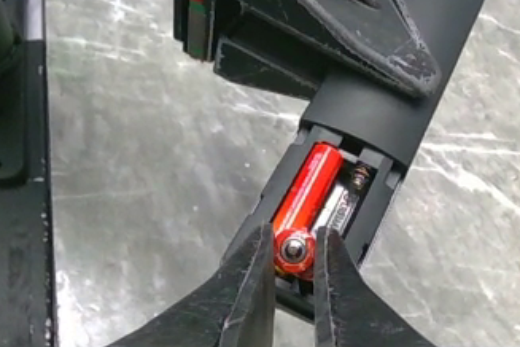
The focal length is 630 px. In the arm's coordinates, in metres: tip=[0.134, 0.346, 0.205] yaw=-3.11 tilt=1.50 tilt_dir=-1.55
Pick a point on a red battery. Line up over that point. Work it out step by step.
Red battery: pixel (307, 206)
Where the gripper would land: (292, 255)
Gap right in the picture ≈ 0.005 m
Gap up in the picture ≈ 0.023 m
Picture right, in the arm's axes = (cos(yaw), sin(yaw)) = (cos(-3.11), sin(-3.11)) = (-1.000, -0.032)
Picture up, in the arm's axes = (-sin(yaw), cos(yaw)) = (0.032, -1.000)
Move = gap right * picture right + gap up * picture up = 0.005 * (-1.000, -0.032) + 0.023 * (0.032, -1.000) = (-0.004, -0.023) m
Target = tip + move = (0.134, 0.346) + (-0.004, -0.023) = (0.130, 0.323) m
Distance to move = sqrt((-0.004)^2 + (-0.023)^2) = 0.023 m
Lined up before moving (within 0.02 m)? 0.023 >= 0.02, so no
